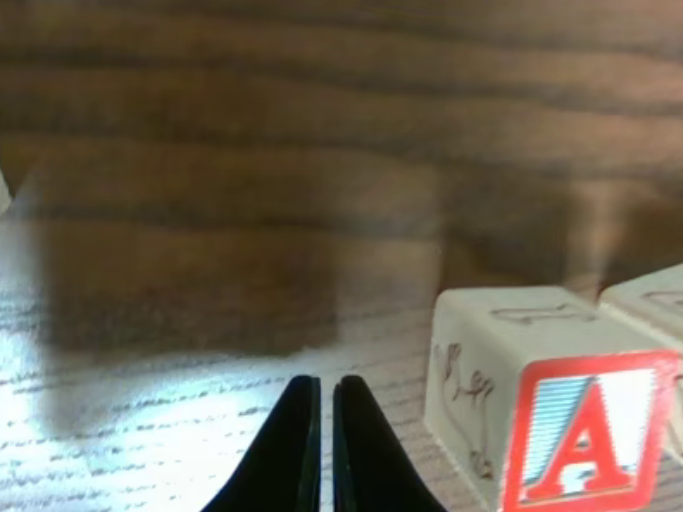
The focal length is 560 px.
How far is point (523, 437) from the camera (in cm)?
8.6
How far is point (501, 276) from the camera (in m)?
0.114
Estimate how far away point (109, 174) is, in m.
0.092
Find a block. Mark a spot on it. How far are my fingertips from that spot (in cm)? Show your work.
Where the fingertips would meet: at (317, 404), depth ≈ 9.5 cm
Block: at (547, 378), depth ≈ 8.5 cm
Forward = object depth - fingertip depth = 8.5 - 9.5 = -1.0 cm
Right of the fingertips ≈ 3.5 cm
Down from the fingertips ≈ -0.8 cm
Distance = sqrt(forward^2 + right^2 + down^2) = sqrt((-1.0)^2 + 3.5^2 + (-0.8)^2) = 3.7 cm
